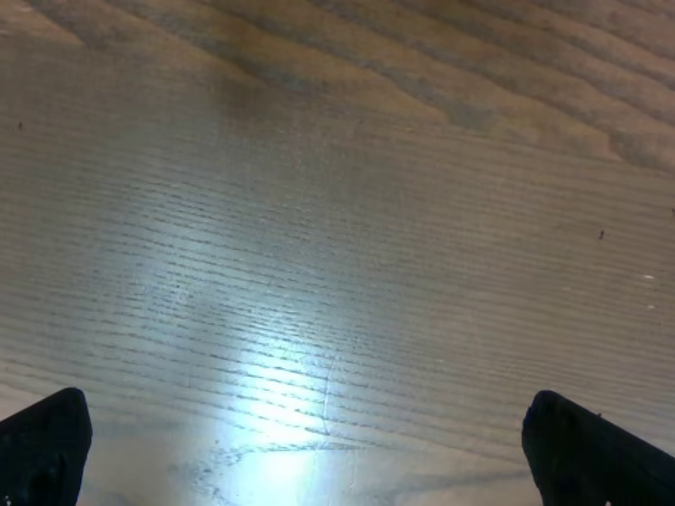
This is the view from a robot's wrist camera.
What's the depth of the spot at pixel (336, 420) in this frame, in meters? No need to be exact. 0.26 meters
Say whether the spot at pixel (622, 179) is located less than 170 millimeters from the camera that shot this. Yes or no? no
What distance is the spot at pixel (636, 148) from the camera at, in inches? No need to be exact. 9 inches
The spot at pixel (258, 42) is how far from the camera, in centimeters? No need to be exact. 20 centimeters
